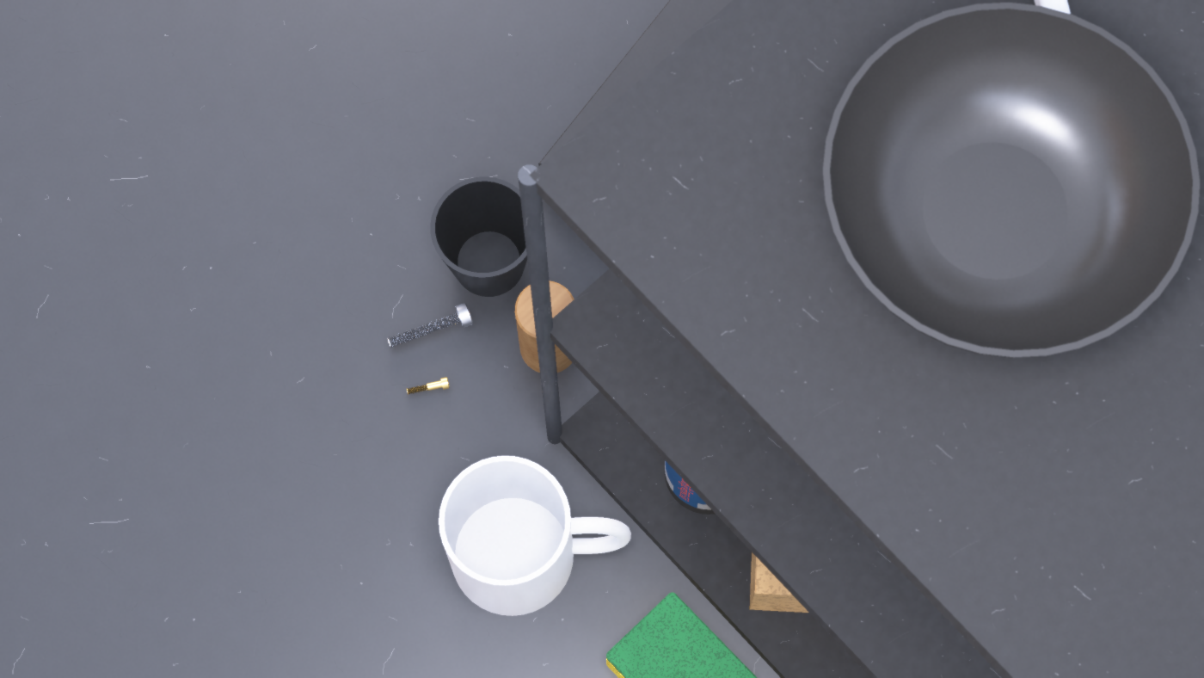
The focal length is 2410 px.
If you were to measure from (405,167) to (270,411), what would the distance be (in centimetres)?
19.0

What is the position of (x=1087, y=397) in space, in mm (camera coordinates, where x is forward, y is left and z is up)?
(1061, -214, -26)

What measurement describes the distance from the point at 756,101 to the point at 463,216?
50.2cm

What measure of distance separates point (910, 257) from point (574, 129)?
0.54m

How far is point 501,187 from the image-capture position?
5.065ft

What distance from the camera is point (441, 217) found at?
5.071 ft

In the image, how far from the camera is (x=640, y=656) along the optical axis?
1497mm

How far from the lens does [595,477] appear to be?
1557 millimetres

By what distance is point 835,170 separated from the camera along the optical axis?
105.0 cm

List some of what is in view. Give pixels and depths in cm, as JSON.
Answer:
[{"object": "bowl", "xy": [1010, 180], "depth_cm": 108.5}]

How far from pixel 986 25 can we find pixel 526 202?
0.22m

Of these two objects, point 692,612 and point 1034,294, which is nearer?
point 1034,294

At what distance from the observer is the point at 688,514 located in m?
1.54

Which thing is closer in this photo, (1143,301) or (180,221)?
(1143,301)

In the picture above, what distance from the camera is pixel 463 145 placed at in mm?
1628

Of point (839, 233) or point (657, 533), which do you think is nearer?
point (839, 233)

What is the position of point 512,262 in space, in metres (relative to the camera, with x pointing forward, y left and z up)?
(1.600, 0.060, 0.051)

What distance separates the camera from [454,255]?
1.59m
